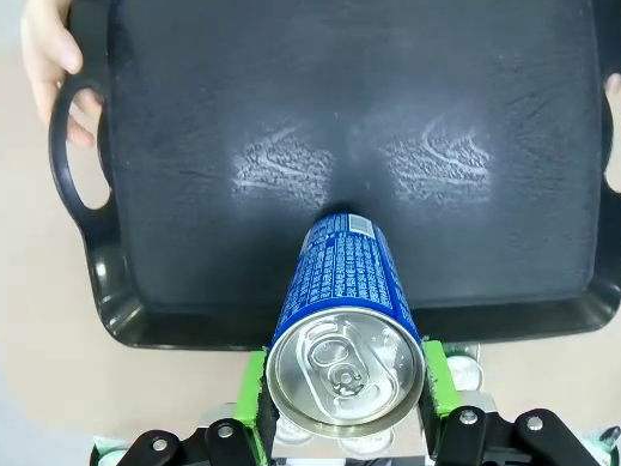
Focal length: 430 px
Which is closer: the surface at (230, 434), the surface at (322, 170)?

the surface at (230, 434)

Which is closer: the surface at (265, 120), the surface at (612, 177)?

the surface at (265, 120)

From the surface at (152, 209), how far is the surface at (158, 135)?

roughly 2.2 inches

From where this photo was taken, how far away is the surface at (152, 209)?

roughly 12.4 inches

